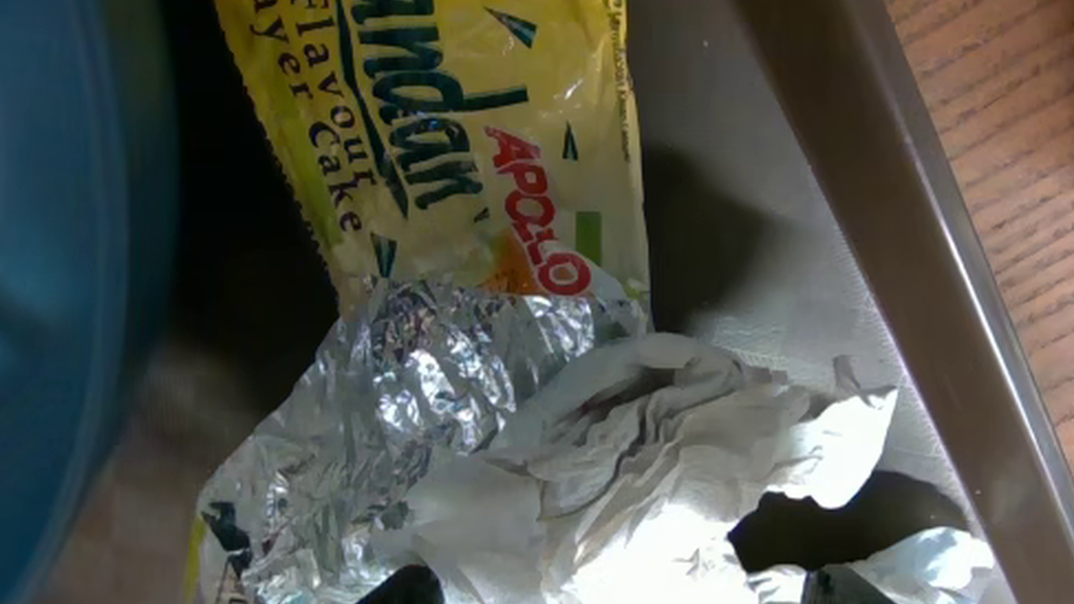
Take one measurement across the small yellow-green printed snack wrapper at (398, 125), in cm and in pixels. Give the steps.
Physical span ≈ 5.0 cm
Edge pixels: (268, 132), (633, 114)
Apparent span = sqrt((633 - 268)^2 + (132 - 114)^2) = 365 px
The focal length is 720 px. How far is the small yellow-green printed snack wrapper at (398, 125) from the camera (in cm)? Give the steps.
Distance from the camera = focal length * physical span / apparent span = 720 * 5.0 / 365 = 9.9 cm
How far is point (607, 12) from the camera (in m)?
0.096
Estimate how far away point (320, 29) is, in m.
0.094
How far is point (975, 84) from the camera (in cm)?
12.0
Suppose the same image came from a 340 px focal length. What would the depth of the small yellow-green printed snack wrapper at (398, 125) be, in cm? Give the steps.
Distance from the camera = focal length * physical span / apparent span = 340 * 5.0 / 365 = 4.7 cm
